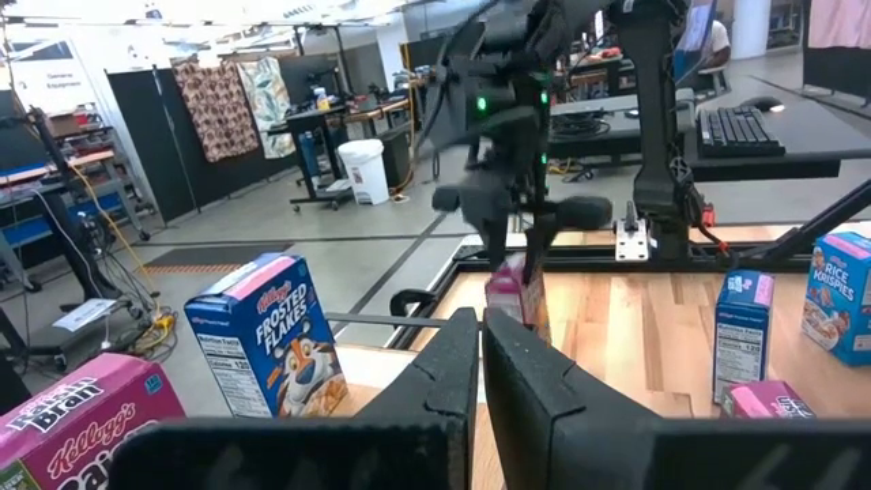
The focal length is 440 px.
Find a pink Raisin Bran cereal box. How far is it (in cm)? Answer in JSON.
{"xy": [64, 430], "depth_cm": 17.5}
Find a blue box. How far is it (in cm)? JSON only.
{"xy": [255, 317], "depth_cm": 27.0}
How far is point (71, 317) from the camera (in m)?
2.707
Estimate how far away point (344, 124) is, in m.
4.690
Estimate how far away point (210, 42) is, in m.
5.200
